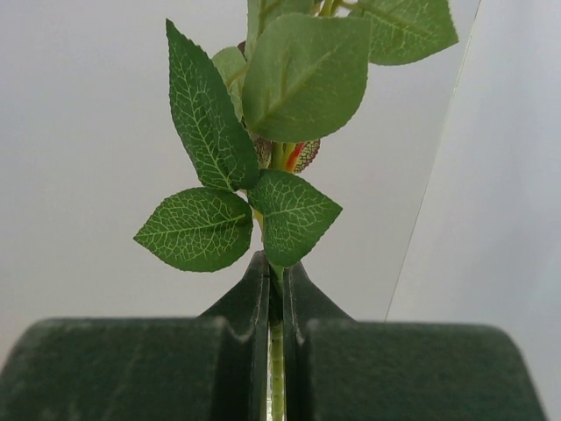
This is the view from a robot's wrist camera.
Query: Could you figure out which of pixel (178, 291) and pixel (466, 279) is farther away?
Result: Farther: pixel (178, 291)
Query: Distance of pixel (454, 90) from the lens?
Result: I'd estimate 52.3cm.
Query: Depth reading at pixel (111, 283)?
Result: Estimated at 55.1cm.
Query: What's the range from the camera to pixel (376, 195)?
Result: The depth is 57.4cm.
